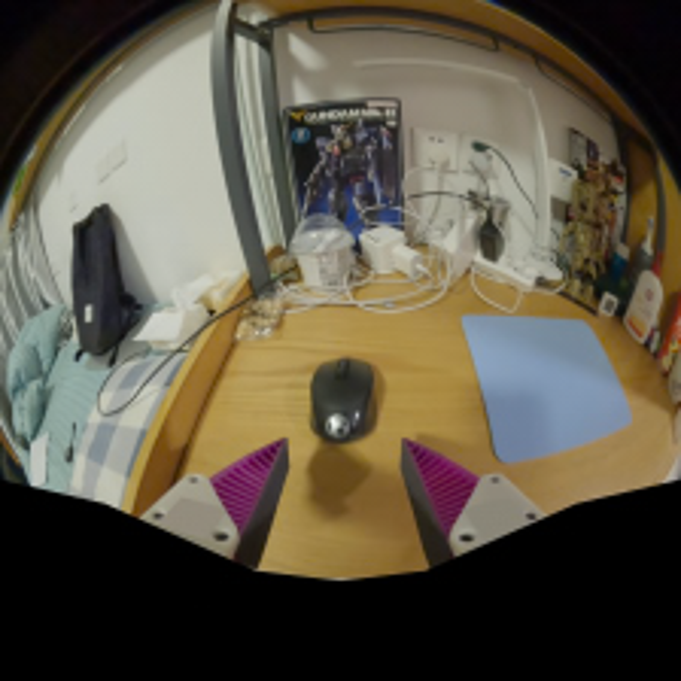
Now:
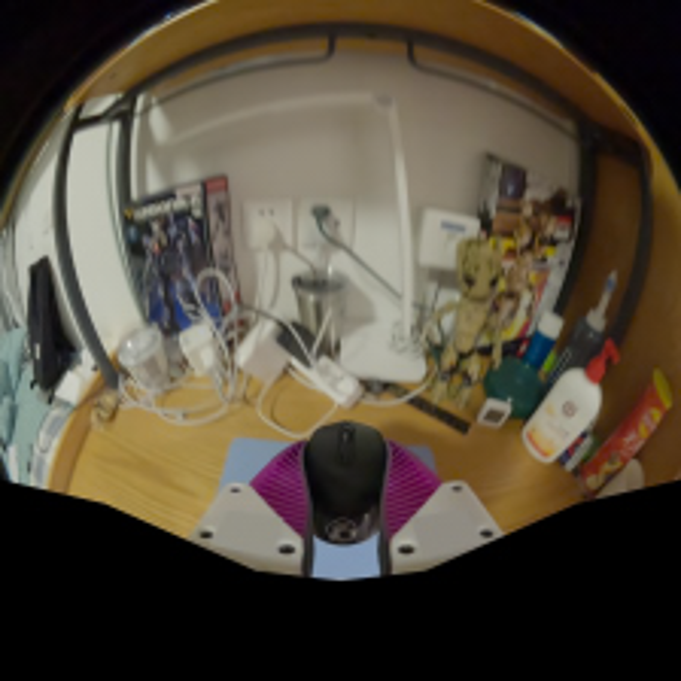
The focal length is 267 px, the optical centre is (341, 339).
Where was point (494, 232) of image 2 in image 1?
[587, 180]
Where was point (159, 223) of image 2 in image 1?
[343, 127]
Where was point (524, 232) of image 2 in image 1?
[601, 183]
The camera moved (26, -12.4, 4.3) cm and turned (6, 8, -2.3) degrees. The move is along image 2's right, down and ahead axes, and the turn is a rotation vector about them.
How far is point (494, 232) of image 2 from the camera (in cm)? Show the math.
Match in image 1: (587, 180)
Lens distortion: too large to triangulate
Depth by eye: about 32.2 cm
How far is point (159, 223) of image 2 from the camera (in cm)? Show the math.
Match in image 1: (343, 127)
Lens distortion: too large to triangulate
Depth by eye: about 32.0 cm
